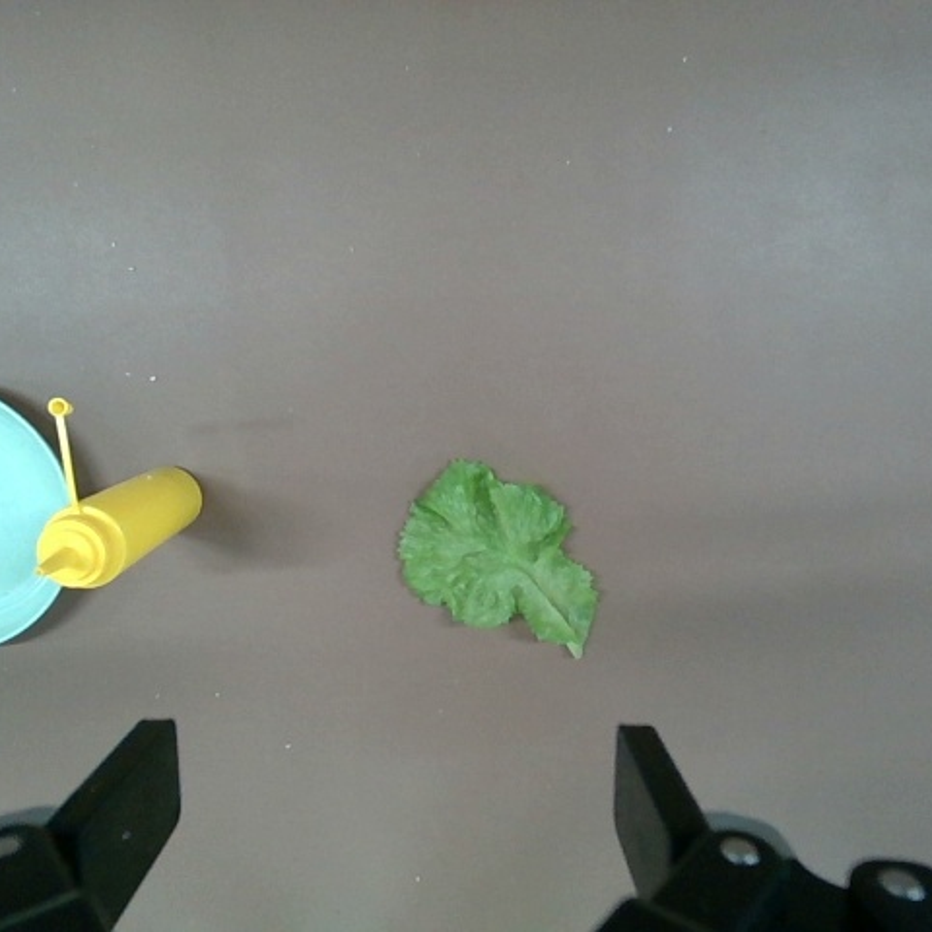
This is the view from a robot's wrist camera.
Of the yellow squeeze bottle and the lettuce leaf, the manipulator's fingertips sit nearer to the yellow squeeze bottle.
